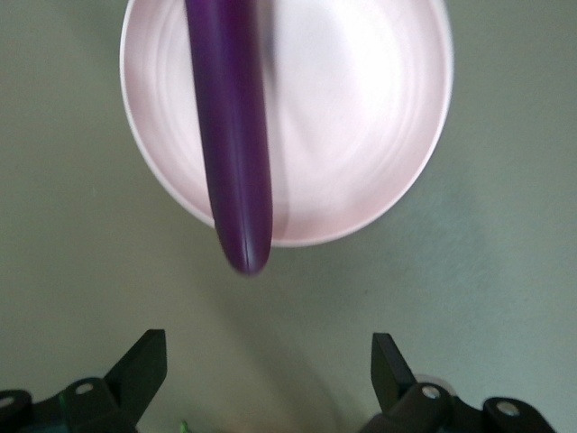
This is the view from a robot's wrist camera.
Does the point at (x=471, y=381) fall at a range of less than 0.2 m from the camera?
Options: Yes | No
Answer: No
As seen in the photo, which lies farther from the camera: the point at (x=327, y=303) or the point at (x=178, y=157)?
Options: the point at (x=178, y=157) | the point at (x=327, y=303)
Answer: the point at (x=327, y=303)
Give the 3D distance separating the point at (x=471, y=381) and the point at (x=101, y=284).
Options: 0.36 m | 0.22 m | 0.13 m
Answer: 0.36 m
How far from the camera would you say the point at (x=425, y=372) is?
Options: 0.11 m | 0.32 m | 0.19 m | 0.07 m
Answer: 0.32 m
